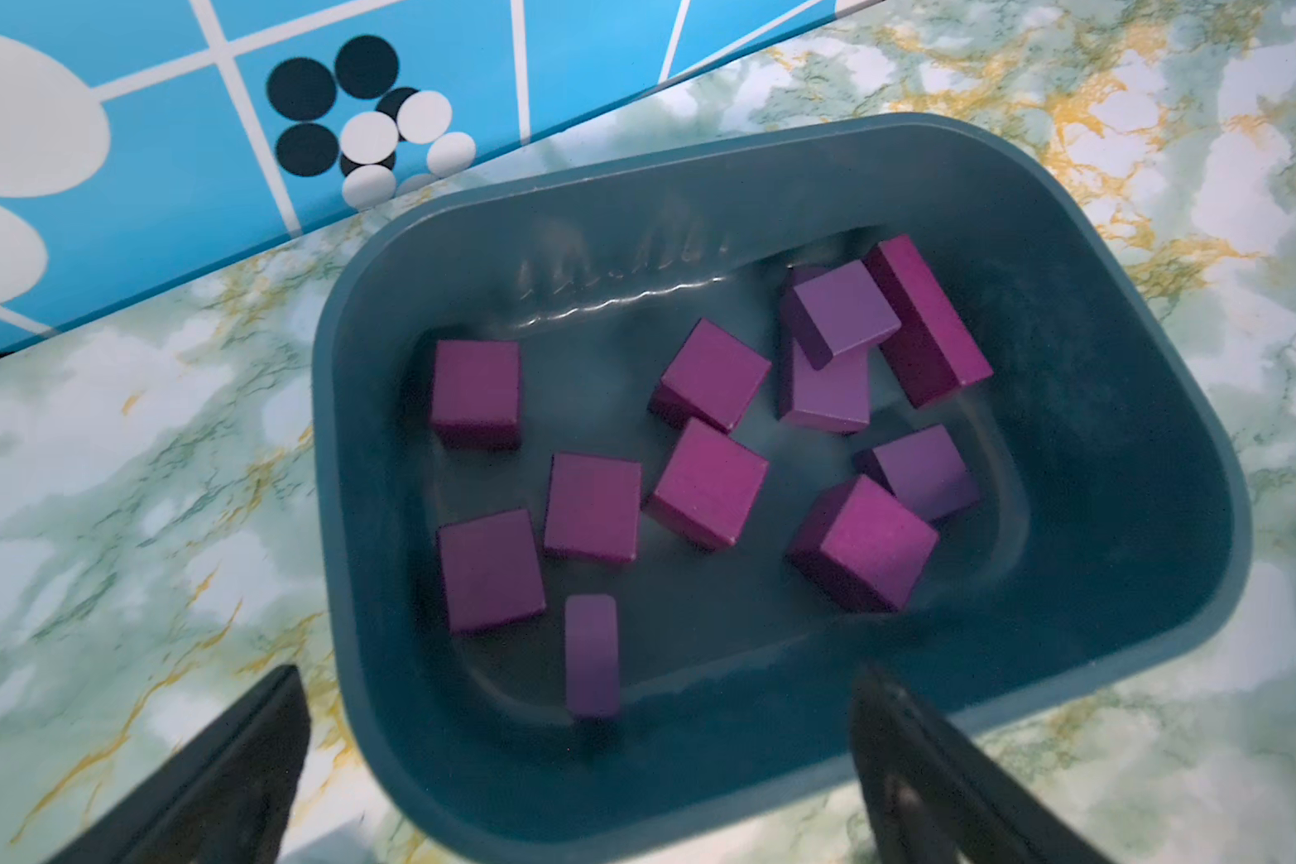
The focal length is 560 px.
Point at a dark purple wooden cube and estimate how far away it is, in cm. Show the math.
Location: (477, 386)
Edge pixels: (432, 393), (521, 395)
Apparent span = √((521 - 432)² + (395 - 393)²) = 89 px
True span ≈ 3.0 cm
Depth = focal length · true span / apparent span = 560 · 3.0 / 89 = 18.9 cm
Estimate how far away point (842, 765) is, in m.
0.12
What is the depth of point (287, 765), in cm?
9.1
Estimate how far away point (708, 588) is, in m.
0.20
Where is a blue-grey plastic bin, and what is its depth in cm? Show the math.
Location: (1089, 573)
Edge pixels: (330, 596), (1155, 321)
Apparent span = √((1155 - 330)² + (596 - 321)²) = 870 px
True span ≈ 24.6 cm
Depth = focal length · true span / apparent span = 560 · 24.6 / 870 = 15.8 cm
